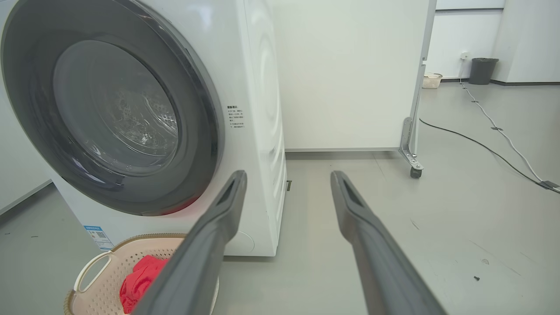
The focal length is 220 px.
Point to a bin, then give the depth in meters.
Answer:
(481, 70), 2.310 meters

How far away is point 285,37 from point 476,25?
3025 millimetres

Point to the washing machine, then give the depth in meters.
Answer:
(262, 131), 0.456 meters

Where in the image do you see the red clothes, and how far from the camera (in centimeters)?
(139,280), 49.1 centimeters

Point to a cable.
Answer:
(488, 148)

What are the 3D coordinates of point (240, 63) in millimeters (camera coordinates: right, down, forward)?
(-63, -183, 362)

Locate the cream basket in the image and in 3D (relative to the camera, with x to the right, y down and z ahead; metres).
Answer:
(100, 280), at (-0.412, 0.252, 0.483)

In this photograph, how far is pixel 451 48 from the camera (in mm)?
2566

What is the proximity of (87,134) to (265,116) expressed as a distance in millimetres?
423

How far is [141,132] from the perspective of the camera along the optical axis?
0.485 metres

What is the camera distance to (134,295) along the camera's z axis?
47.1cm

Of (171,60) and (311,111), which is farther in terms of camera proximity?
(311,111)

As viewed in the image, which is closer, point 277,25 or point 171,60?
point 171,60

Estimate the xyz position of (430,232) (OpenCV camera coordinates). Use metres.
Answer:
(0.494, 0.197, 0.679)

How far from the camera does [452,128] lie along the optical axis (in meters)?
1.380

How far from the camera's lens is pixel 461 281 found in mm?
530

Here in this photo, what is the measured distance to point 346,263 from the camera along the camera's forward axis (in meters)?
0.615

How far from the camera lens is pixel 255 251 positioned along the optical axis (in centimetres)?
61.2

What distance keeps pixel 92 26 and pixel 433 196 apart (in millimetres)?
1093

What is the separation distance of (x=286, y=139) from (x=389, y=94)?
1.639 feet

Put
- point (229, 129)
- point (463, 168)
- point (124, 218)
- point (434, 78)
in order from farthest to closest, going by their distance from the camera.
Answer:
point (434, 78)
point (463, 168)
point (124, 218)
point (229, 129)

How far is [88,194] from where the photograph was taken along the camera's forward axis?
0.514m
